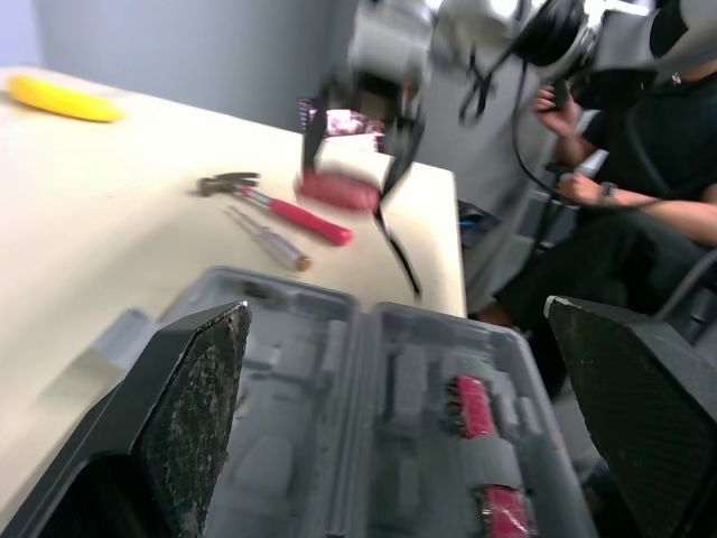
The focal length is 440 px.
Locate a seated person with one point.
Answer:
(661, 145)

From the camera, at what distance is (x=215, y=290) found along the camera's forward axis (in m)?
0.315

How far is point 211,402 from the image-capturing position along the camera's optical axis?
0.252 ft

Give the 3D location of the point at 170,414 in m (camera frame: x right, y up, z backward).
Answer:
(-0.027, -0.020, -0.062)

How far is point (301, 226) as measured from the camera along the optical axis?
0.446 metres

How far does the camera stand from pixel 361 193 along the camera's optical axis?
32.0 cm

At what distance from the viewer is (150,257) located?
1.144 ft

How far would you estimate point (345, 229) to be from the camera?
17.08 inches

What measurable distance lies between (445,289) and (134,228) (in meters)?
0.279

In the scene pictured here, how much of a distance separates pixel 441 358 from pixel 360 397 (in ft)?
0.241

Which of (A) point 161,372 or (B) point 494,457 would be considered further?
(B) point 494,457

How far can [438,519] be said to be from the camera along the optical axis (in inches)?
7.86

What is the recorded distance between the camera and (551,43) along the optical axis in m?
0.331

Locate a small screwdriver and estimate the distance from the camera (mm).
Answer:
(268, 237), 404 mm

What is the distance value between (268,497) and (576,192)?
3.233ft

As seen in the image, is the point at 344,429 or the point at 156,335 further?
the point at 344,429

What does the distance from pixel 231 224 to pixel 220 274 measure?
0.107 m

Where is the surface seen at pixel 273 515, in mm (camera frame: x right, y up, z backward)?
(-38, -105, -187)

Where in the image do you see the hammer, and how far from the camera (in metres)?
(279, 207), 0.453 metres

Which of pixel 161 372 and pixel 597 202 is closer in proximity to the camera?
pixel 161 372
